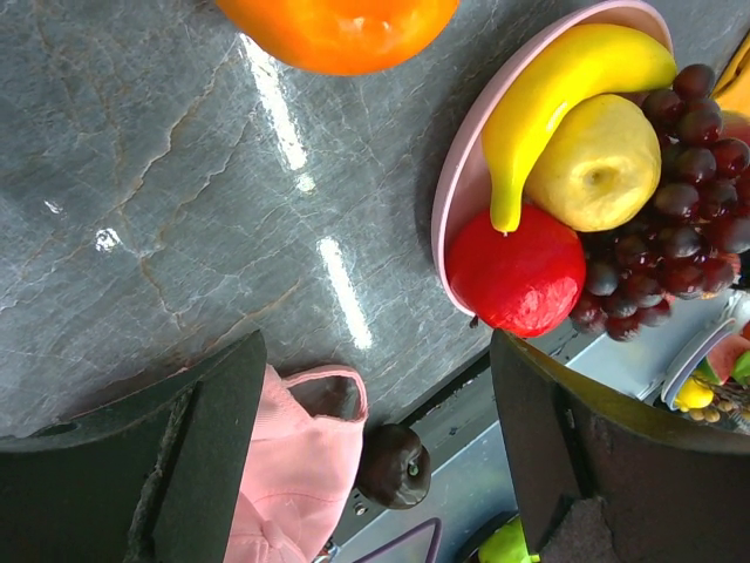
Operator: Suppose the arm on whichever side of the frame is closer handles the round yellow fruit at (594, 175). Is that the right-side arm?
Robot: yes
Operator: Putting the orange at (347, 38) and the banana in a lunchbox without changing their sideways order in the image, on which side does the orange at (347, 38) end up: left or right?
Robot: left
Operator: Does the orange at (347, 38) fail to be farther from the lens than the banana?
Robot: yes
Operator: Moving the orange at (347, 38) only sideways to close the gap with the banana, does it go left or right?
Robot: right
